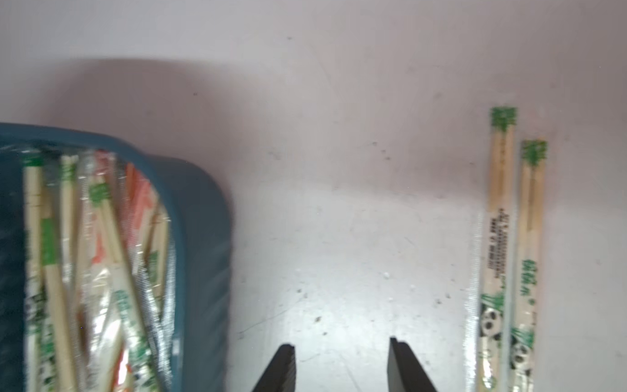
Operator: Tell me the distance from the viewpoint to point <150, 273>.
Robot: 8 inches.
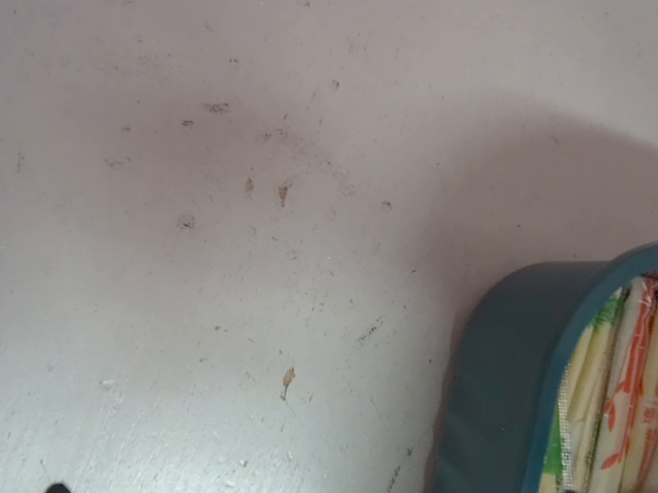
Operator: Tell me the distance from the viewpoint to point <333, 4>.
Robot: 7 inches.
